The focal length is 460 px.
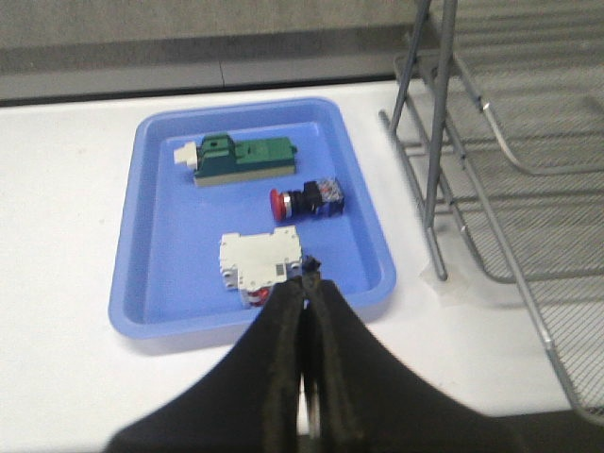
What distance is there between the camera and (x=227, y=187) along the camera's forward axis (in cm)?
54.9

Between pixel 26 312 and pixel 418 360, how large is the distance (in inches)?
14.62

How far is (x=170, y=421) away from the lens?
0.063 meters

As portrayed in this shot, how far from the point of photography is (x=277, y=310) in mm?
103

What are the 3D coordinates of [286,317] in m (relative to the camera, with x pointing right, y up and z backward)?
(-0.004, -0.024, -0.100)

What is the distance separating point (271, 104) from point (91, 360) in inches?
14.43

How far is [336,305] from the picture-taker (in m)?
0.104

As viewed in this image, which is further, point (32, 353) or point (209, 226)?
point (209, 226)

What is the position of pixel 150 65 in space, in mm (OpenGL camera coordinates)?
(-212, 195, -648)

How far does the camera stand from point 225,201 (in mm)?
533

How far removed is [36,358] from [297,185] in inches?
12.25

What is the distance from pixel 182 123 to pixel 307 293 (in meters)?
0.530

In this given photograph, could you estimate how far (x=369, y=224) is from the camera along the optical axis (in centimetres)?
46.8

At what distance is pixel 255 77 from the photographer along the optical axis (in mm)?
676

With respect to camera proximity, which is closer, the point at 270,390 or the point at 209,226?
the point at 270,390

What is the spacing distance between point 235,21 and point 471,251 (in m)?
0.431

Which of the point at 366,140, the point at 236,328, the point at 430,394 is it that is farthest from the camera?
the point at 366,140

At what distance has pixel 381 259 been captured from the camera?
1.440 ft

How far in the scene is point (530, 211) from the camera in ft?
1.604

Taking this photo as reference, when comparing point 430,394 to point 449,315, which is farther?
point 449,315

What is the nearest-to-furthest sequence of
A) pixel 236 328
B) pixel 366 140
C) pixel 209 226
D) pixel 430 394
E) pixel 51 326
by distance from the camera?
pixel 430 394
pixel 236 328
pixel 51 326
pixel 209 226
pixel 366 140

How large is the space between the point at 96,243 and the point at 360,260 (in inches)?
11.22

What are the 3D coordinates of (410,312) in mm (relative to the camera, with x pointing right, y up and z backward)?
(101, -101, -436)
